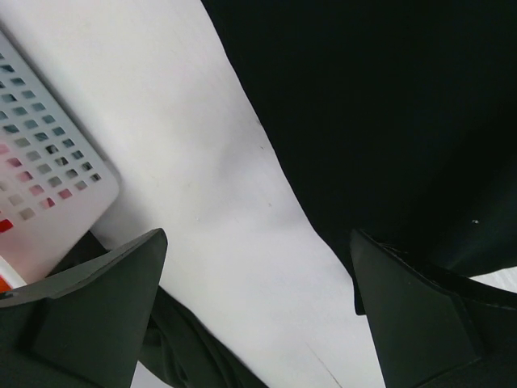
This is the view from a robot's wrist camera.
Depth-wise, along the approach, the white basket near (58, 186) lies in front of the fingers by 0.06 m.
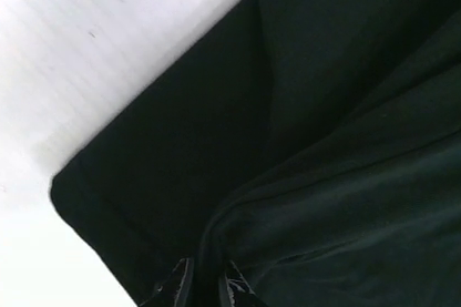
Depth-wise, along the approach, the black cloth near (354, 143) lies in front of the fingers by 0.03 m.
